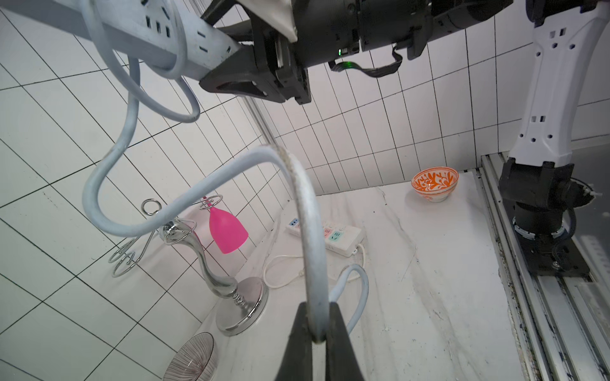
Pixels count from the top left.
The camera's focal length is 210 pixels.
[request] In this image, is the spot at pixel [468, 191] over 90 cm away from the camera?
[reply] no
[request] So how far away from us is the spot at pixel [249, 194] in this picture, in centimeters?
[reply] The camera is 80.1 cm from the spot at pixel [249, 194].
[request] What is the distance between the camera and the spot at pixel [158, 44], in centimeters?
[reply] The depth is 15.6 cm.
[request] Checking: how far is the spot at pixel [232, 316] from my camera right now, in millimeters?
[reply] Somewhere near 541 mm.
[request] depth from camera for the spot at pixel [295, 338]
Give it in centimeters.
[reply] 7.3 cm.
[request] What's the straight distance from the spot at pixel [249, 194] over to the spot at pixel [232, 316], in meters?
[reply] It comes to 0.387 m.
